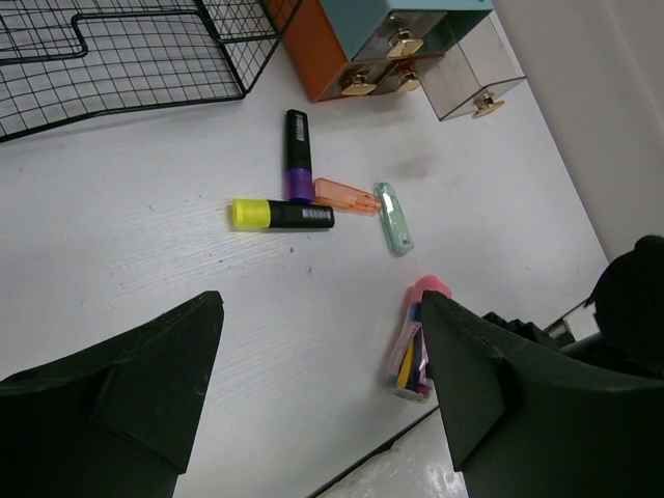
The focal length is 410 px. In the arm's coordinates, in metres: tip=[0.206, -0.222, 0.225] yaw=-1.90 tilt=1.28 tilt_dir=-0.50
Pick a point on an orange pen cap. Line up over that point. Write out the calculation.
Orange pen cap: pixel (339, 196)
Where the gripper would land: (197, 355)
Error right in the picture ≈ 0.125 m
Error up in the picture ≈ 0.167 m
Picture right, in the arm's axes = (cos(yaw), sin(yaw)) = (cos(-1.90), sin(-1.90)) = (-0.323, -0.946)
Picture up, in the arm's axes = (-sin(yaw), cos(yaw)) = (0.946, -0.323)
Move = error right × picture right + error up × picture up = 0.125 × (-0.323, -0.946) + 0.167 × (0.946, -0.323) = (0.118, -0.172) m
New position = tip + move = (0.206, -0.222) + (0.118, -0.172) = (0.324, -0.394) m
Distance to move = √(0.118² + (-0.172)²) = 0.209 m
Lined up before moving (within 0.02 m)? 0.209 ≥ 0.02, so no
